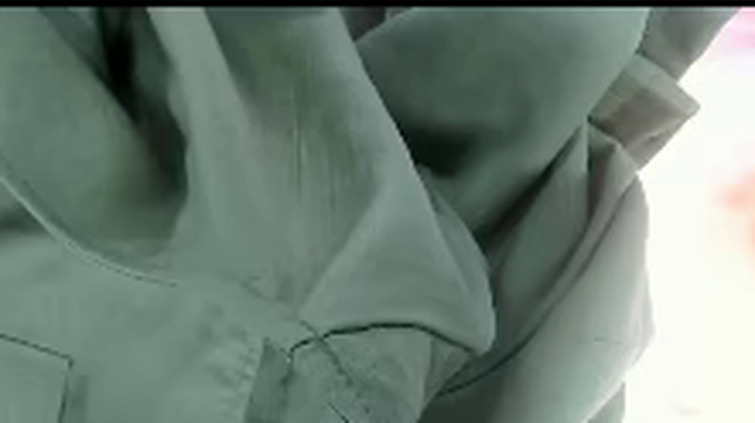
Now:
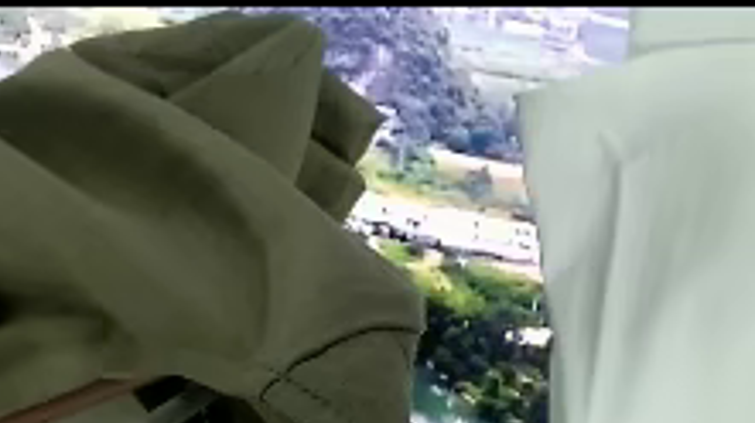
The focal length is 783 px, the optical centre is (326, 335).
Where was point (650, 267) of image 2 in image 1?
out of view
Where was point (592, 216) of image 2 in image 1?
out of view
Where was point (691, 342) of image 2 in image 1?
out of view
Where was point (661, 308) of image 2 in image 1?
out of view
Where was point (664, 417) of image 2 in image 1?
out of view
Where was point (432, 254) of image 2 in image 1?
out of view
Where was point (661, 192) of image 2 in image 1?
out of view
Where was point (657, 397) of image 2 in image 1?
out of view
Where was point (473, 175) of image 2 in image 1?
out of view
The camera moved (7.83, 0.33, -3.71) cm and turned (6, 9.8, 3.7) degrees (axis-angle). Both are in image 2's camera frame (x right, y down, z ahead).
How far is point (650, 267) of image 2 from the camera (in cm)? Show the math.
Same point in image 1: out of view, so can't triangulate
Depth by eye ≈ 37.2 cm
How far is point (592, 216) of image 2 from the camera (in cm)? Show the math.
Same point in image 1: out of view, so can't triangulate
Depth by eye ≈ 37.7 cm
